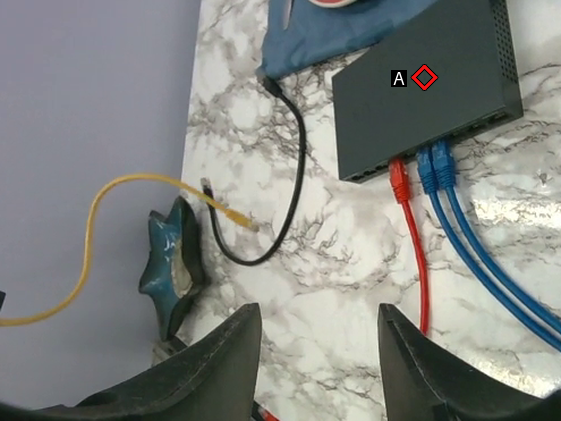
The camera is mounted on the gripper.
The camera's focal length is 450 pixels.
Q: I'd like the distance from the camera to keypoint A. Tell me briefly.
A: In camera coordinates, keypoint A has a depth of 32.3 cm.
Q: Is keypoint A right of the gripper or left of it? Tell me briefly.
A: The side of the gripper that keypoint A is on is the right.
